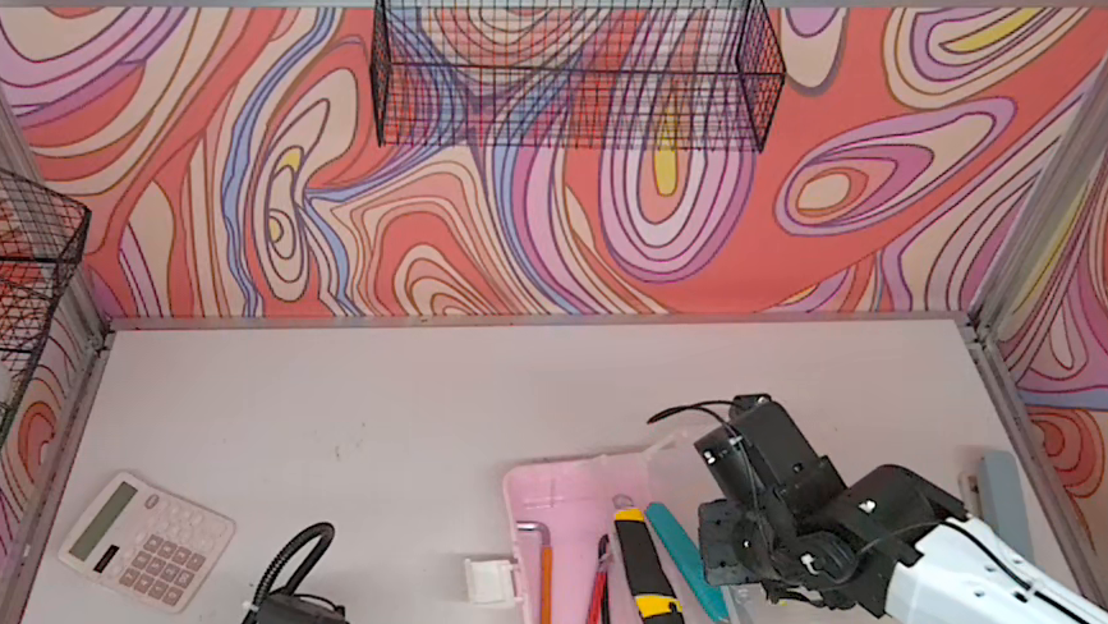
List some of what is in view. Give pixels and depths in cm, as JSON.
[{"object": "pink calculator", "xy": [141, 537], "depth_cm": 99.9}]
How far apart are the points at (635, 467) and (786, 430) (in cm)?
37.5
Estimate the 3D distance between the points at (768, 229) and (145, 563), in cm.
83.5
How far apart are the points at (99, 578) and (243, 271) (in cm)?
44.1
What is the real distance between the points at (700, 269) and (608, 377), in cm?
19.0
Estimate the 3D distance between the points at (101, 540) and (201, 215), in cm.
41.2
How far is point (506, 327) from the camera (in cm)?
126.8
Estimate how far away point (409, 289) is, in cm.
124.2
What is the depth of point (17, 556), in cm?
106.8
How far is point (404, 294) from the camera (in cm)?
125.2
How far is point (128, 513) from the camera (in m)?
1.015
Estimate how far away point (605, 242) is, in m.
1.199
